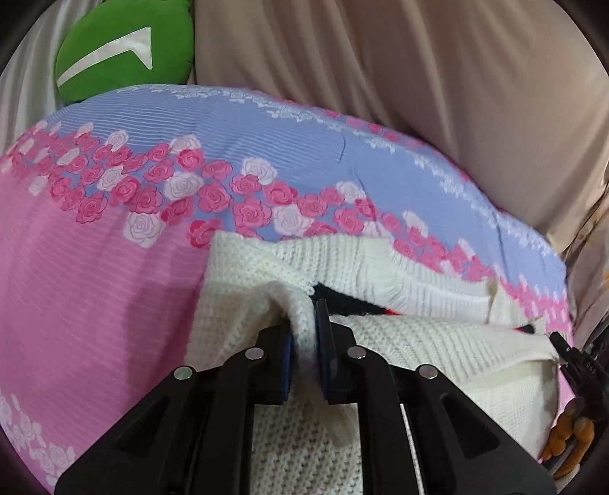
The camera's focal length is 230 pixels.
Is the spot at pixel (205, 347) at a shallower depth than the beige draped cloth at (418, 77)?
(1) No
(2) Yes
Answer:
2
